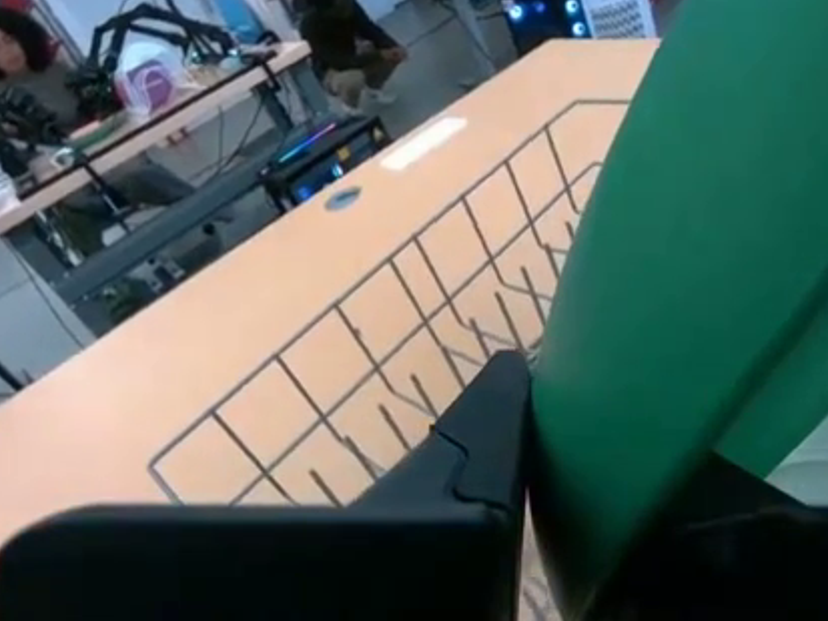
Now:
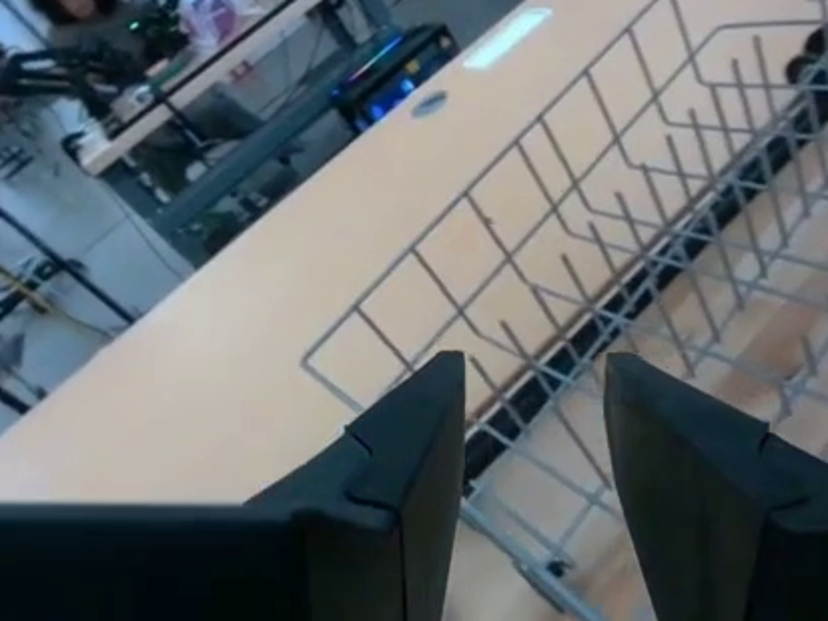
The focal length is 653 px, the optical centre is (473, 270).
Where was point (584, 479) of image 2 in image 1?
hidden
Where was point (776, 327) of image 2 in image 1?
hidden
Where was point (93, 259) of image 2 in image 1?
out of view
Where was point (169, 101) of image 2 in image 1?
[90, 165]
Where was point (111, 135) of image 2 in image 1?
[22, 194]
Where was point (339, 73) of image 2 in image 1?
[271, 152]
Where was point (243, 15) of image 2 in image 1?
[180, 88]
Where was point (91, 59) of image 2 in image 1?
[12, 110]
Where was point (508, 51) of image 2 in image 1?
[419, 157]
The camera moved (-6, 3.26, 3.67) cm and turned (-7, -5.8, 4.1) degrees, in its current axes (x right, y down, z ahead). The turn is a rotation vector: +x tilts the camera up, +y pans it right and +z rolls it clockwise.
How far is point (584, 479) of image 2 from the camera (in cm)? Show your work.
In image 1: hidden, so can't triangulate
Depth by eye: about 47.3 cm
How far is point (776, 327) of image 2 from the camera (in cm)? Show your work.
In image 1: hidden, so can't triangulate
Depth by eye: about 48.4 cm
